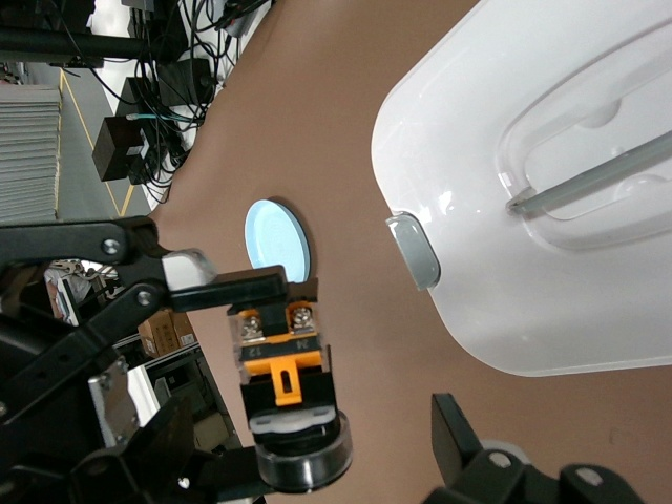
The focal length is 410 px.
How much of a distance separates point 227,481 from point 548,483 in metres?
0.159

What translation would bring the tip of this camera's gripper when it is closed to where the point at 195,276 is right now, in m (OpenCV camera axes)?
(-0.047, -0.050, 0.002)

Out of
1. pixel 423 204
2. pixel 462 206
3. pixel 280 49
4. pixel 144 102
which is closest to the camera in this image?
pixel 462 206

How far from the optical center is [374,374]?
2.131ft

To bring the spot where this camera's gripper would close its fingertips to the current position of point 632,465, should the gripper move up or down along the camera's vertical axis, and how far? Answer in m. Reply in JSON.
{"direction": "down", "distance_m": 0.149}

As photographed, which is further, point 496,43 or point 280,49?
point 280,49

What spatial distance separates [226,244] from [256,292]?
30.38 inches

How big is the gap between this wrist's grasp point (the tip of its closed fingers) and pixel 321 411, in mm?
10

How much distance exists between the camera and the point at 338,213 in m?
0.613

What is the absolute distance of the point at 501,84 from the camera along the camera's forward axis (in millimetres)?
246

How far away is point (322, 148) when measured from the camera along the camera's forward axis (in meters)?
0.602

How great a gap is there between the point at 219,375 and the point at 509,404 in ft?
2.940

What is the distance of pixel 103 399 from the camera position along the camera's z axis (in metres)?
0.168

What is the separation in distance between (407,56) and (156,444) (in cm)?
46.2

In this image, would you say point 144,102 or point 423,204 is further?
point 144,102

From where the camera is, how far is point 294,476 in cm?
17.2

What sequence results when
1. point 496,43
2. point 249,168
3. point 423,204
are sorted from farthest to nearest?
point 249,168 → point 423,204 → point 496,43

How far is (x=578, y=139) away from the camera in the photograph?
225 millimetres

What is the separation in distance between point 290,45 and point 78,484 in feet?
2.020

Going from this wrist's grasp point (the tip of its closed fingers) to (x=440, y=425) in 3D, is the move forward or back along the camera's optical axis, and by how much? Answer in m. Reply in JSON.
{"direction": "back", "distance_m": 0.032}

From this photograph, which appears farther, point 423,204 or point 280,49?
point 280,49

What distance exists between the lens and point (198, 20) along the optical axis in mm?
747

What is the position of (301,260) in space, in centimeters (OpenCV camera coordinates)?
(-6.2, 1.2, 69.4)

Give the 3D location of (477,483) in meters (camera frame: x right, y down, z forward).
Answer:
(0.033, 0.054, 0.094)

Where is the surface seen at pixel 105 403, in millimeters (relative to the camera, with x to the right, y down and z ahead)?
(-98, 63, 169)

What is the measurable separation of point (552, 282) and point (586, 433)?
267 mm

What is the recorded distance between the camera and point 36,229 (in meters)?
0.150
